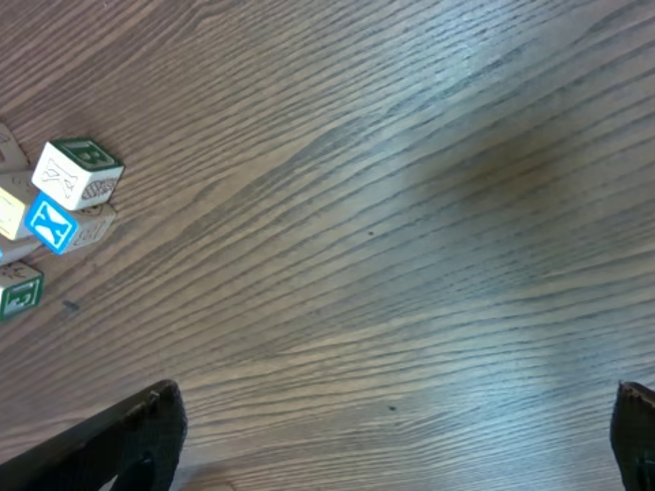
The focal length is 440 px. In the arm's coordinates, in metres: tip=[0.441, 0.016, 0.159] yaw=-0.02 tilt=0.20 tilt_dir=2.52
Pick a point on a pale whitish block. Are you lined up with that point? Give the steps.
Pale whitish block: at (77, 175)
Going straight down, the gripper lands at: (446, 216)
Offset right in the image ≈ -0.211 m
Offset up in the image ≈ 0.022 m
Image right, in the arm's axes = (cos(yaw), sin(yaw)) = (cos(-0.02), sin(-0.02)) = (1.000, -0.020)
Image up, in the arm's axes = (-sin(yaw), cos(yaw)) = (0.020, 1.000)
Move = offset right × image right + offset up × image up = -0.211 × (1.000, -0.020) + 0.022 × (0.020, 1.000) = (-0.211, 0.026) m
Target = tip + move = (0.441, 0.016) + (-0.211, 0.026) = (0.230, 0.042) m
Length of the move = √((-0.211)² + 0.026²) = 0.213 m
Lined up (within 0.02 m)? 0.213 ≥ 0.02, so no
